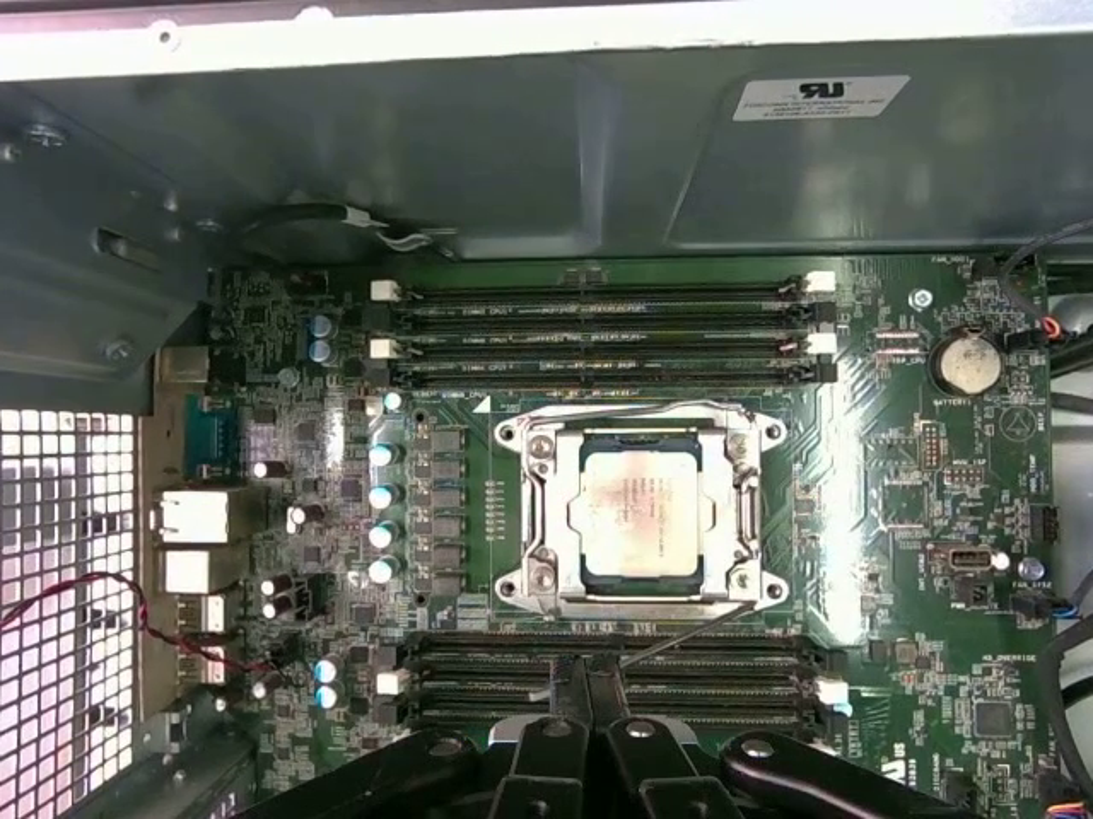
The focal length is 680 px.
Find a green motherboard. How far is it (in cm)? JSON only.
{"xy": [875, 400], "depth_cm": 23.8}
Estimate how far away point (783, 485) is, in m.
0.239
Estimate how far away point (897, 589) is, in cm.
23.6
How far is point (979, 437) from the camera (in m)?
0.235
